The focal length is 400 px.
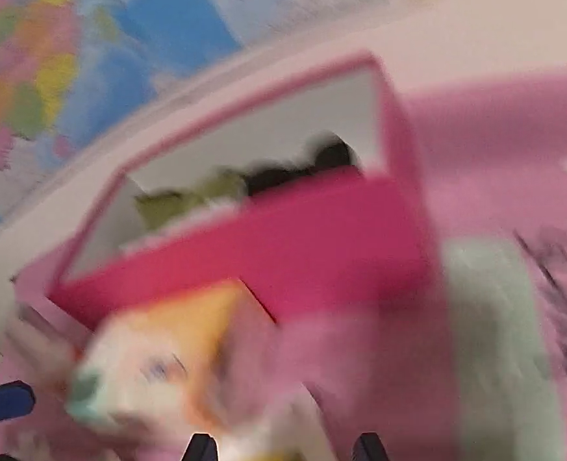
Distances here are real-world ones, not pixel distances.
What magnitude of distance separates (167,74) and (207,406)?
329mm

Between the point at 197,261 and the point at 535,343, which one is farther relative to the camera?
the point at 197,261

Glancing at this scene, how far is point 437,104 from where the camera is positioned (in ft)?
1.049

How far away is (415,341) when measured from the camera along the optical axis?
19.9 centimetres

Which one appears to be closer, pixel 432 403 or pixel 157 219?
pixel 432 403

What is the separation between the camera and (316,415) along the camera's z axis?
0.184m

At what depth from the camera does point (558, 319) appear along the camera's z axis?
0.543ft

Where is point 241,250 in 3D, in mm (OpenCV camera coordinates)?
(-23, 11, 219)

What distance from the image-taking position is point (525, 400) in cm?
14.1

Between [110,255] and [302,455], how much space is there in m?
0.279

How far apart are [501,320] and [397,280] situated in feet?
0.205

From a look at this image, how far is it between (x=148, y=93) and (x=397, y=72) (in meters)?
0.247

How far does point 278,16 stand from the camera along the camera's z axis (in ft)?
1.061

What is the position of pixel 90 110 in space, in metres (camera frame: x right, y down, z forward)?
(-0.220, -0.154, 0.420)

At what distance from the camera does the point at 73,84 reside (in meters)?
0.400

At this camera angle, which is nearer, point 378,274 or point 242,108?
point 378,274

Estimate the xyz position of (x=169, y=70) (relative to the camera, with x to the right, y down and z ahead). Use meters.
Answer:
(-0.113, -0.169, 0.376)

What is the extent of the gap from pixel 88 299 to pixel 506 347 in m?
0.281

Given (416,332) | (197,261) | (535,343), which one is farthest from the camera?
(197,261)

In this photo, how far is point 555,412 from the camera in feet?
0.421

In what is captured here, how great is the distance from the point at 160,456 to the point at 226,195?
0.205m

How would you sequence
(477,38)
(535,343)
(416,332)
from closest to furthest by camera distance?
(535,343) < (416,332) < (477,38)

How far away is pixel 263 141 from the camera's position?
36.7 centimetres
